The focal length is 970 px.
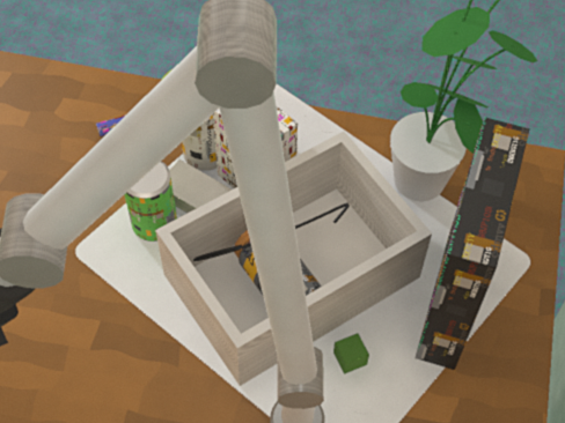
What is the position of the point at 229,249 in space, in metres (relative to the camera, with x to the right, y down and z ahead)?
(-0.071, 0.051, 1.310)

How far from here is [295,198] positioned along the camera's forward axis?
1.390m

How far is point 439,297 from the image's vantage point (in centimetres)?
114.6

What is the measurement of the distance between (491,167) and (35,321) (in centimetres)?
64.6

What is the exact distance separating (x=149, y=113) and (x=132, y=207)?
669 millimetres

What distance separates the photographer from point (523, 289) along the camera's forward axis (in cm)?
136.2

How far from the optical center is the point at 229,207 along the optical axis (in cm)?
130.1

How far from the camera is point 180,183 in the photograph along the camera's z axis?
1.412 m

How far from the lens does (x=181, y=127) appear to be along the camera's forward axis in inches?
26.30

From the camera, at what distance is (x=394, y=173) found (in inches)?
56.17

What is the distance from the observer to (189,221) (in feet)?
4.171

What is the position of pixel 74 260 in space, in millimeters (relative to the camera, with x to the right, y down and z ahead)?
(-294, 70, 1378)

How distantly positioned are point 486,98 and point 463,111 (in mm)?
1221

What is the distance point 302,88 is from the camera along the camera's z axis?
2.476 m

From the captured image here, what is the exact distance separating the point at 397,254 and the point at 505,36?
1.090 ft

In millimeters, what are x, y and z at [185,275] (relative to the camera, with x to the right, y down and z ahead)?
(-123, 82, 1235)

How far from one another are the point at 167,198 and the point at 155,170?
0.134ft
